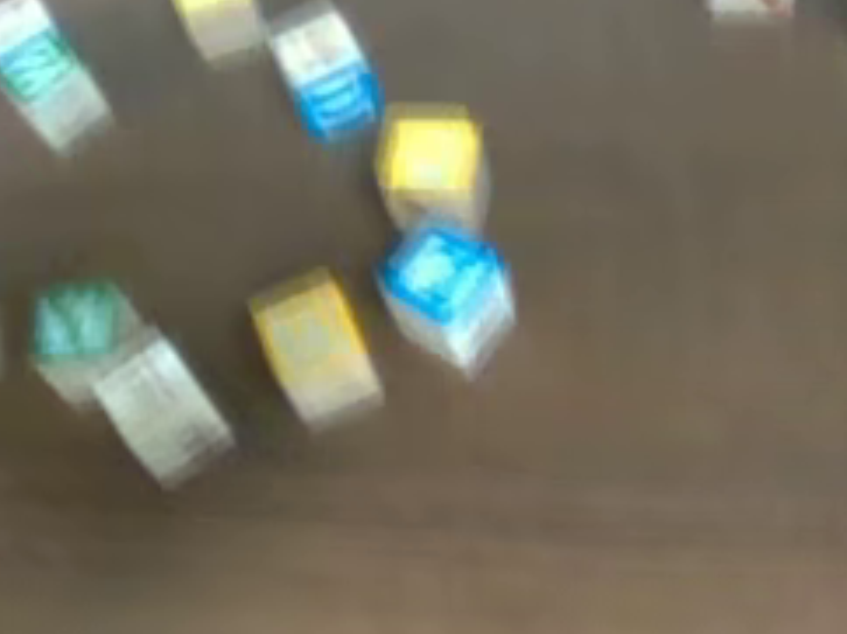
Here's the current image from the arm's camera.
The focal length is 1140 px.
the yellow cube @ (435, 176) how wide 3.7 cm.
please estimate depth for the yellow cube @ (435, 176) 39.8 cm.
